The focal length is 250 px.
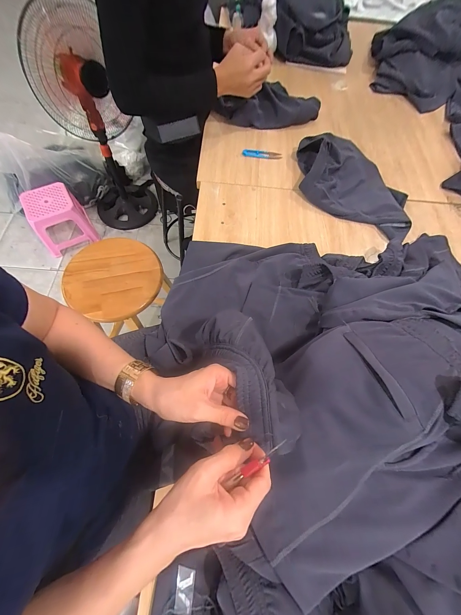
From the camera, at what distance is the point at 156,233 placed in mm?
1556

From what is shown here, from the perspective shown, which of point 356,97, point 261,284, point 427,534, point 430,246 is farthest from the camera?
point 356,97

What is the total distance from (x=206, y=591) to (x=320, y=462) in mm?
243

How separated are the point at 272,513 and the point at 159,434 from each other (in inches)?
7.81

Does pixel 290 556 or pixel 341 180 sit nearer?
pixel 290 556

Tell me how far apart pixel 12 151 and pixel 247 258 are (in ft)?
4.66

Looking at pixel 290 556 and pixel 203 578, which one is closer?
pixel 290 556

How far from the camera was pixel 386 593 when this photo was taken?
0.27 meters

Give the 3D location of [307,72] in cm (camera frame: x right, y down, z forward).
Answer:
(28.7, -87.9, 91.9)

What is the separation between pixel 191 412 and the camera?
10.13 inches

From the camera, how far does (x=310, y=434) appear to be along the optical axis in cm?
31.5

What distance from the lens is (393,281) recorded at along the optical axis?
0.42 m

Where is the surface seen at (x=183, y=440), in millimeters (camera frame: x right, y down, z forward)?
(-76, 214, 394)

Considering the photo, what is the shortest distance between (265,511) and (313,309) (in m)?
0.32

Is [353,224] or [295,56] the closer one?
[353,224]

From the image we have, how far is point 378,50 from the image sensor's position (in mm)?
943

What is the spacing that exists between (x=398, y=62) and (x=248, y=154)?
0.74 metres

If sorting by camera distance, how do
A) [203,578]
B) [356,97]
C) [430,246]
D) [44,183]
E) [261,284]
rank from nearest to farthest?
1. [203,578]
2. [261,284]
3. [430,246]
4. [356,97]
5. [44,183]

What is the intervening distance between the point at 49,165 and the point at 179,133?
3.160 feet

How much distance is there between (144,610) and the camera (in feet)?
1.13

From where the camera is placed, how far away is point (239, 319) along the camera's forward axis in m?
0.37

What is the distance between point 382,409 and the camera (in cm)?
30.3

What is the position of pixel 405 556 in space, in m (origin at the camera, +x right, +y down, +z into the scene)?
(0.197, 0.279, 0.275)
